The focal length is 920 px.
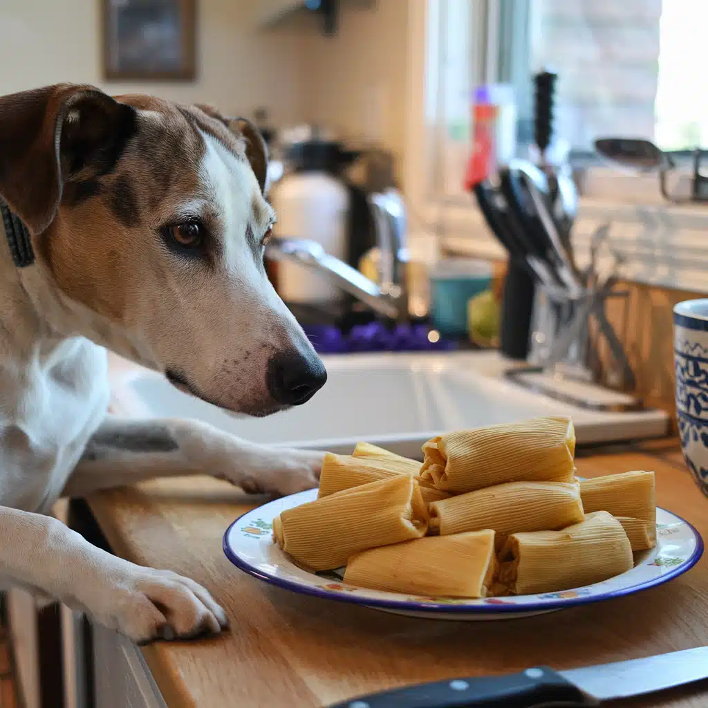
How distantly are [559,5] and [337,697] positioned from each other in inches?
71.2

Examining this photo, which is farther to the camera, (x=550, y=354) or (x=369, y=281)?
(x=369, y=281)

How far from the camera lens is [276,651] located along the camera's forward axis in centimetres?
65

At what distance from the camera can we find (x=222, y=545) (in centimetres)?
85

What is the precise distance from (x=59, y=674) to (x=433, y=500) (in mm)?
996

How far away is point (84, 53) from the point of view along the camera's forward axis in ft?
10.5

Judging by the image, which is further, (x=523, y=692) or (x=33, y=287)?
(x=33, y=287)

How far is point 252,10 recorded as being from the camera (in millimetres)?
3301

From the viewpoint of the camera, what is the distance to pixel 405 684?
60cm

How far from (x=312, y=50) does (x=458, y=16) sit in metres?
1.23

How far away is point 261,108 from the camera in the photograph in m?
3.35

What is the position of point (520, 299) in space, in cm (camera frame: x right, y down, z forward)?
(29, -9, 161)

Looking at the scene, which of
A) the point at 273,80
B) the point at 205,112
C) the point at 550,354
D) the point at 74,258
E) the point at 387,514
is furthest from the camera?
the point at 273,80

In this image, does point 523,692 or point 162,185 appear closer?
point 523,692

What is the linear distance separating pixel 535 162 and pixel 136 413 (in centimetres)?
83

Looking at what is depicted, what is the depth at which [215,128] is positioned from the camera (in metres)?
1.06

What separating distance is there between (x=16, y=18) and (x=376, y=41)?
4.29ft

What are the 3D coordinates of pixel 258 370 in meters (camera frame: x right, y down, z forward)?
(-0.09, 0.02, 0.90)

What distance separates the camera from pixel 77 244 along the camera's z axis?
95cm

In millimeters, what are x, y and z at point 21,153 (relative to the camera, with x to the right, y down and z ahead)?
(-313, -189, 868)

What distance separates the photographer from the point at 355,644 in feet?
2.18

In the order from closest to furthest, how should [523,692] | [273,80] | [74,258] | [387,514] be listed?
[523,692] < [387,514] < [74,258] < [273,80]

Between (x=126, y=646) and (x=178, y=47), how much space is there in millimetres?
2804
